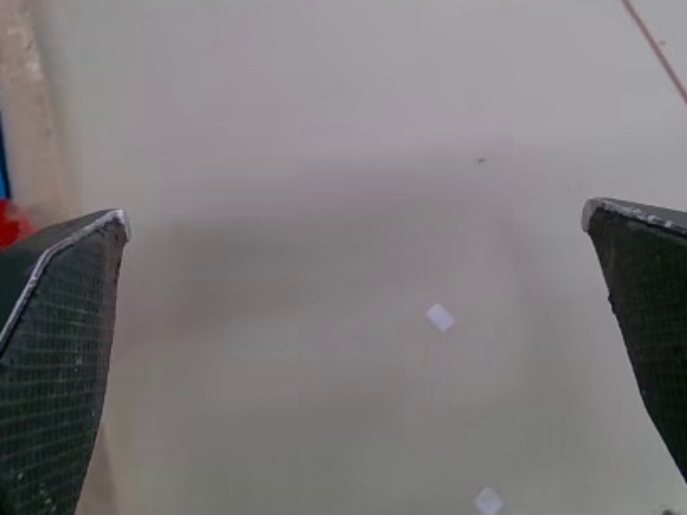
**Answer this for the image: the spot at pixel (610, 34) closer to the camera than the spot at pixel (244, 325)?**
No

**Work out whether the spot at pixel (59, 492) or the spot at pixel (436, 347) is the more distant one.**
spot at pixel (436, 347)

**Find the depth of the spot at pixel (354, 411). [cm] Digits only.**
11.9

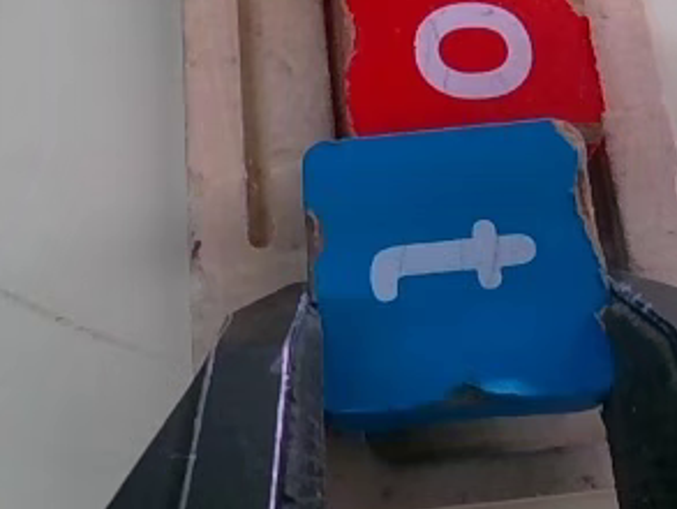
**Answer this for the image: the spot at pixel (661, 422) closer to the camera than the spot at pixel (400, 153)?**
Yes

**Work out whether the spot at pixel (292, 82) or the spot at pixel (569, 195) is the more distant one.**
spot at pixel (292, 82)

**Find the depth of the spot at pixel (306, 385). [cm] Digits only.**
8.3

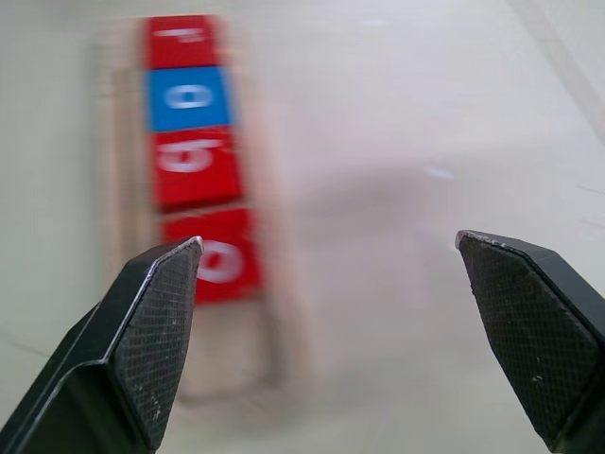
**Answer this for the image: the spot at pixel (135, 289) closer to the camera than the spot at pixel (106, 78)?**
Yes

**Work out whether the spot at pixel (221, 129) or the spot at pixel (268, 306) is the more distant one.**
spot at pixel (221, 129)

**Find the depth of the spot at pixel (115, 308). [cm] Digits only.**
6.3

